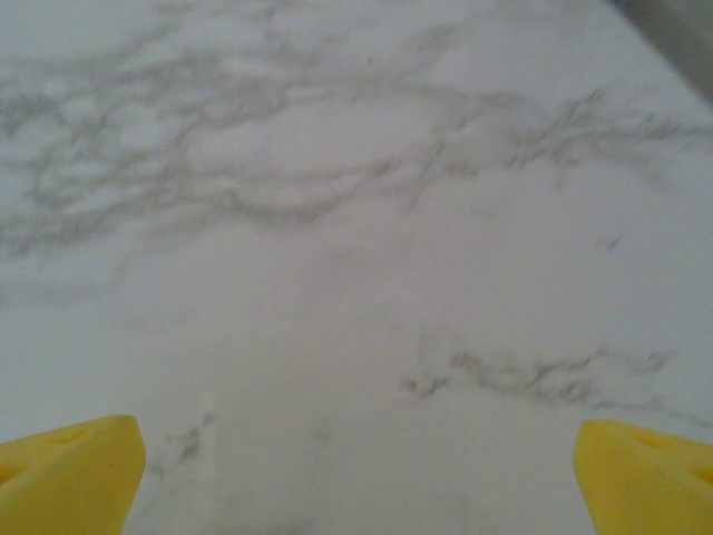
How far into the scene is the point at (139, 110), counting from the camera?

~0.227m

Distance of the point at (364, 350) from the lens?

~0.154m

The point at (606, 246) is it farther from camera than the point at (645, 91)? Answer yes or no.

no

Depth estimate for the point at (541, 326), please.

~0.162m

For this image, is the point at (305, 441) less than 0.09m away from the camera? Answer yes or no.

no

